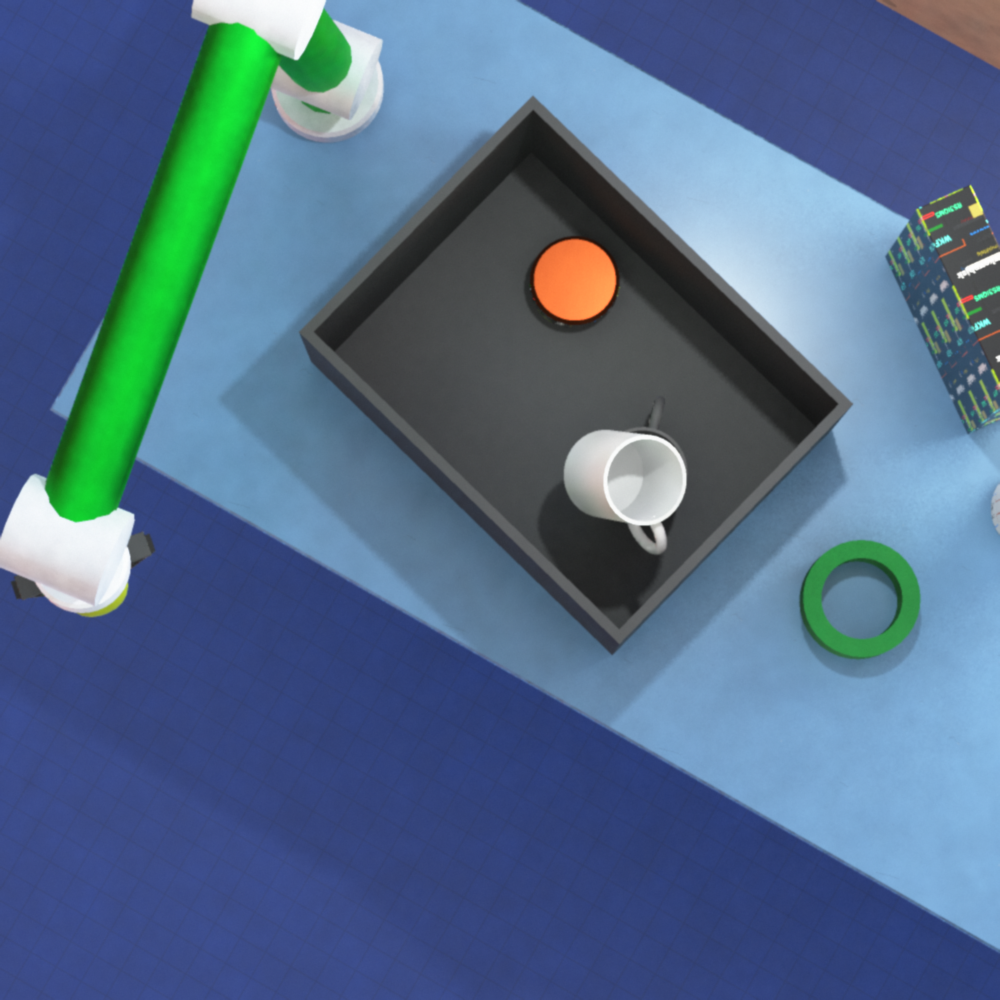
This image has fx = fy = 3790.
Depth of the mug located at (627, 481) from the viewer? About 3.48 meters.
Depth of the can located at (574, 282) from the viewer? About 3.58 meters.
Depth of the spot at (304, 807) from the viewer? About 4.24 meters.
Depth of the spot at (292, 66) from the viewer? About 3.26 meters.
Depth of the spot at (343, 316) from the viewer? About 3.47 meters.
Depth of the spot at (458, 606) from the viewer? About 3.59 meters.
